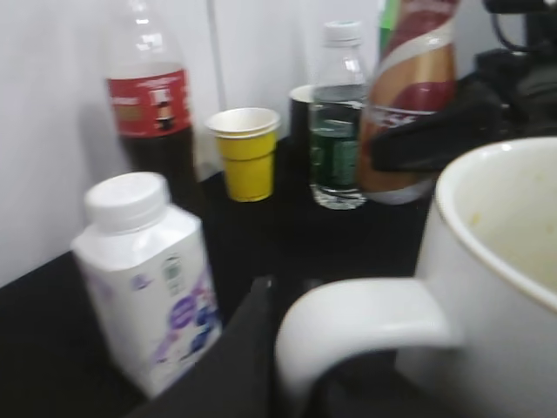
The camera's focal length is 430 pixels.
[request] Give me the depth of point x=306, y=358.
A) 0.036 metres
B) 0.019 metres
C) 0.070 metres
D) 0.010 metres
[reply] C) 0.070 metres
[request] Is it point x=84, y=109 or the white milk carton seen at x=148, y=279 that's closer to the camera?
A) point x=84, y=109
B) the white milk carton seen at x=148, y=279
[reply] B) the white milk carton seen at x=148, y=279
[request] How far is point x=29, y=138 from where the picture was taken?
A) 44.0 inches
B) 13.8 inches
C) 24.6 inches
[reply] B) 13.8 inches
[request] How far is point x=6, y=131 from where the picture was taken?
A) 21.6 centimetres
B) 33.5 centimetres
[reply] B) 33.5 centimetres
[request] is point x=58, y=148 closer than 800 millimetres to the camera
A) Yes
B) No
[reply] A) Yes
